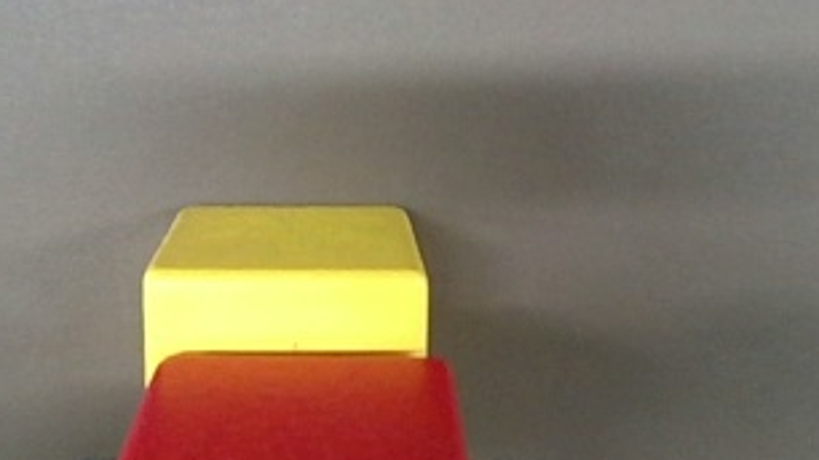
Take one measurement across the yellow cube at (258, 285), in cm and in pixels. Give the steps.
Actual size: about 4.9 cm
Opposite edges: (145, 296), (425, 269)
Apparent size = sqrt((425 - 145)^2 + (296 - 269)^2) = 281 px
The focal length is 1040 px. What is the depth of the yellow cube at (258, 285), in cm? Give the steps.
Depth = focal length * actual size / apparent size = 1040 * 4.9 / 281 = 18.1 cm
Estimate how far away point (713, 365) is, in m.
0.236
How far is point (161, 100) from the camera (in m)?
0.222
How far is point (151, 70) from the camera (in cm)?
22.1
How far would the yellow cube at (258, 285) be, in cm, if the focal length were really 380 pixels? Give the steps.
Depth = focal length * actual size / apparent size = 380 * 4.9 / 281 = 6.6 cm
